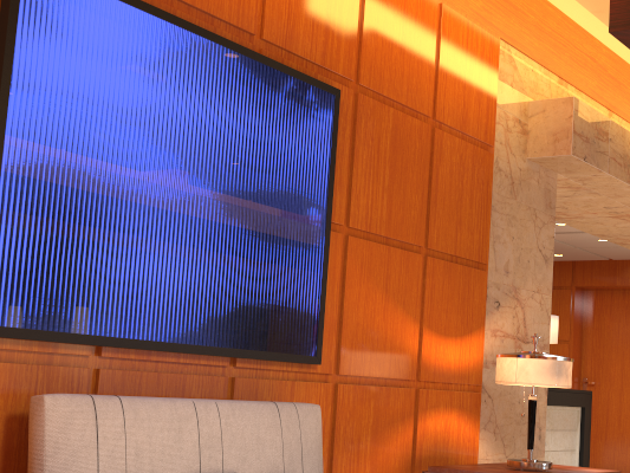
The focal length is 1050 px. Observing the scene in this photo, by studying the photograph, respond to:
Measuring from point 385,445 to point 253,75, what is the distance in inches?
88.0

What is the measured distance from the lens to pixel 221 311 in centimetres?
483

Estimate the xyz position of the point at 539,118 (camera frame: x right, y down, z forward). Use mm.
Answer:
(1615, -848, 7444)

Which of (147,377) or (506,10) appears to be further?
(506,10)

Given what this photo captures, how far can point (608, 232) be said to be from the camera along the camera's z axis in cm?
1037

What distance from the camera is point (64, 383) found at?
421 centimetres

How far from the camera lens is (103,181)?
4.33m

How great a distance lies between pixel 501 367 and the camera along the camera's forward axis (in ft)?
19.8

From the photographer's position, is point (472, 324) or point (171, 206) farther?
point (472, 324)

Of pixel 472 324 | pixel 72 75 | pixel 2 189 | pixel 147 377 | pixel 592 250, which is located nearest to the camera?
pixel 2 189

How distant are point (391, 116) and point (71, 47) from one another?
2289 millimetres

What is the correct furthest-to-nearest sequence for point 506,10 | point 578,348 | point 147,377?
point 578,348 > point 506,10 > point 147,377

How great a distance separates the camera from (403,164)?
20.1 ft

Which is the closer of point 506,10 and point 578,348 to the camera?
point 506,10

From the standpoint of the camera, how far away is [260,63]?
5098 millimetres

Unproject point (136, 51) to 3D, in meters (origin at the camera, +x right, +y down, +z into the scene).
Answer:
(-0.74, -0.77, 4.49)

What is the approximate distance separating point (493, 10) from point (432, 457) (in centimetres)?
304

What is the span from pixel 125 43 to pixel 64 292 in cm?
107

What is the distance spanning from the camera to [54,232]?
4.14m

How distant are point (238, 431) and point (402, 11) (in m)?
2.83

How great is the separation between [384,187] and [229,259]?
54.9 inches

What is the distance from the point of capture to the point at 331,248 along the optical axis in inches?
219

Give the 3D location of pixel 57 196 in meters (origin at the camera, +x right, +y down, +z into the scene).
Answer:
(-0.98, -0.15, 4.16)
